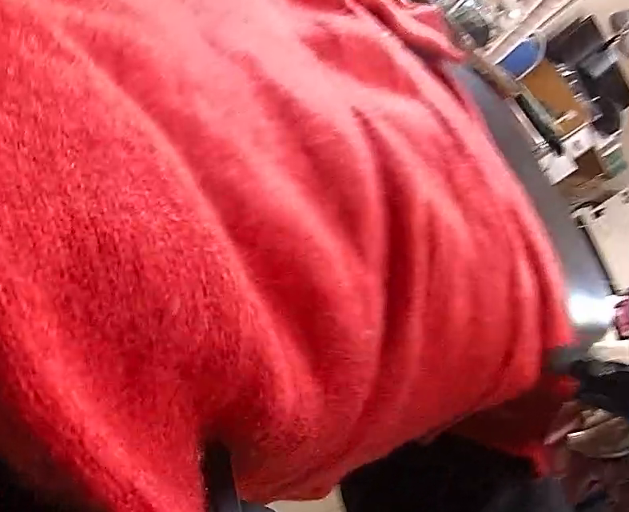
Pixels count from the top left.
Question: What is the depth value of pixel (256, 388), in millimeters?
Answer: Approximately 103 millimeters.

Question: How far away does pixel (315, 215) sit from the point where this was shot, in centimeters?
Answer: Its depth is about 13.7 centimeters.

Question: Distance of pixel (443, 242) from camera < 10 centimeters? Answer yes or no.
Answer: No

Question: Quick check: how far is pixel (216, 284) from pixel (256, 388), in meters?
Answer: roughly 0.025 meters

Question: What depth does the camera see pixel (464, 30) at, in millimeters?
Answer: The depth is 1343 millimeters.

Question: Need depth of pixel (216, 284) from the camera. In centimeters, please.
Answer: Somewhere near 9.8 centimeters.

